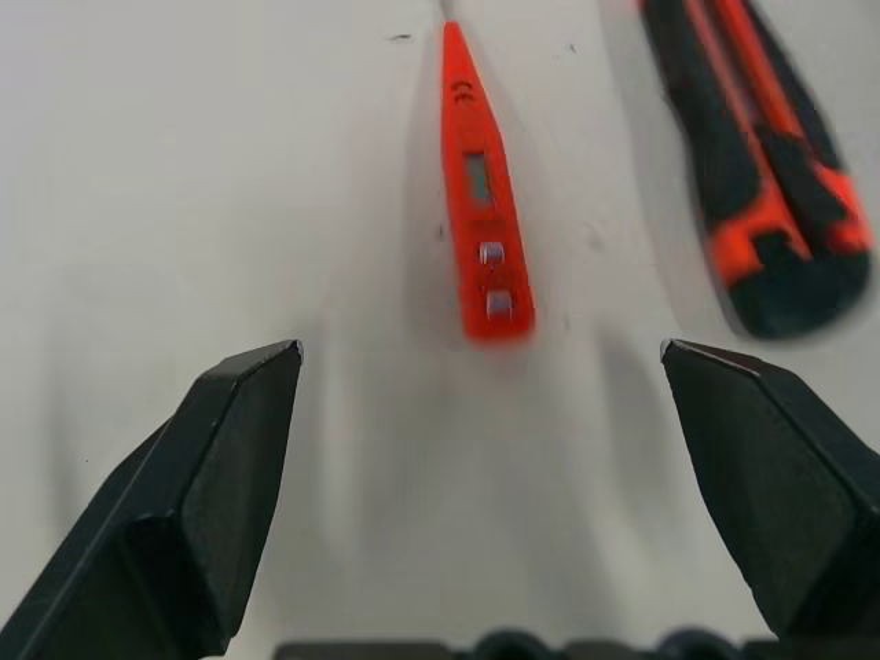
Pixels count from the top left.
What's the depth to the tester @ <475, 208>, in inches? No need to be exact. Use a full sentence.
The tester @ <475, 208> is at a depth of 5 inches.

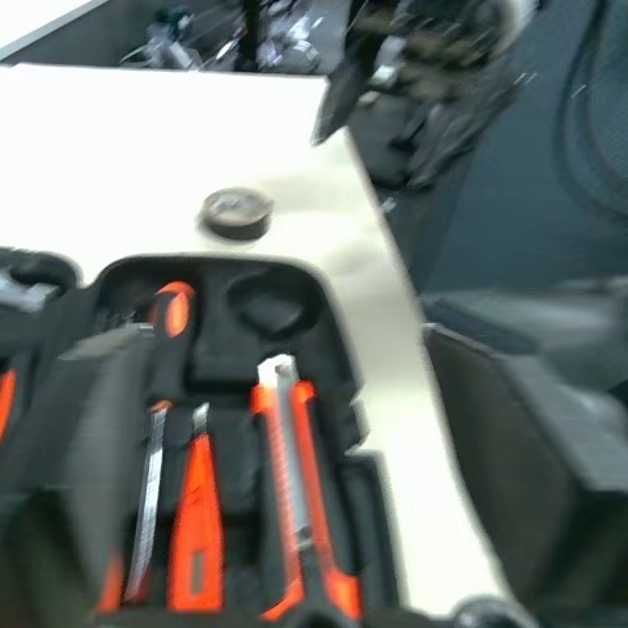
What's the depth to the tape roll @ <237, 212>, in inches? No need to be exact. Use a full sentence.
The tape roll @ <237, 212> is at a depth of 16 inches.

